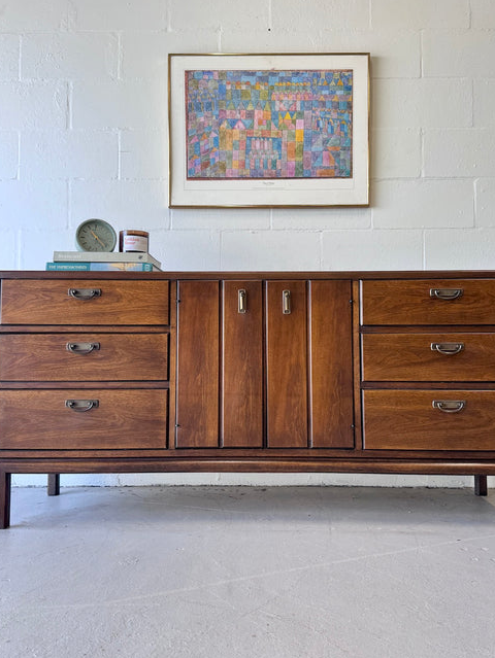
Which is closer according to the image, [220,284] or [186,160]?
[220,284]

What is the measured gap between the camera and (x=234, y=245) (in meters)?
2.11

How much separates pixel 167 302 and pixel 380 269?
0.99 m

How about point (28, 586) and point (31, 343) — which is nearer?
point (28, 586)

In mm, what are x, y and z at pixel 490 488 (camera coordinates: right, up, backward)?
(1014, -665, -2004)

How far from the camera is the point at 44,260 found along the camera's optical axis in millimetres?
2140

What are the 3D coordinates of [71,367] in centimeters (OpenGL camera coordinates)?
(-57, -12, -158)

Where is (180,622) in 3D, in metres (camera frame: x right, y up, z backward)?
(-0.14, -0.61, -1.03)

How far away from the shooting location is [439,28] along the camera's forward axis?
2047 mm

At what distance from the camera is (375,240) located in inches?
81.9

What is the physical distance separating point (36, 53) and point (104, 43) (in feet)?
1.00

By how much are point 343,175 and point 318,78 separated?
17.1 inches

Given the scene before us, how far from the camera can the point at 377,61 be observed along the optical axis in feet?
6.77

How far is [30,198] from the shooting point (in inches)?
84.3

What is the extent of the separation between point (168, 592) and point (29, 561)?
46 centimetres

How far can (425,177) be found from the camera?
2065 mm

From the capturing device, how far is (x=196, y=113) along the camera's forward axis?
2.08m

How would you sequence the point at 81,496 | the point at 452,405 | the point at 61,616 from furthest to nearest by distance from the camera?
1. the point at 81,496
2. the point at 452,405
3. the point at 61,616

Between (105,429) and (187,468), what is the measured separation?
0.95ft

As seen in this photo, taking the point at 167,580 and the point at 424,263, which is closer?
the point at 167,580

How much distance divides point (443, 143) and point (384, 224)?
438 mm

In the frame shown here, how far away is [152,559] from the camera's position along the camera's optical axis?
1346 millimetres

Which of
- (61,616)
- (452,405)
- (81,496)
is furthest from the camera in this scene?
(81,496)
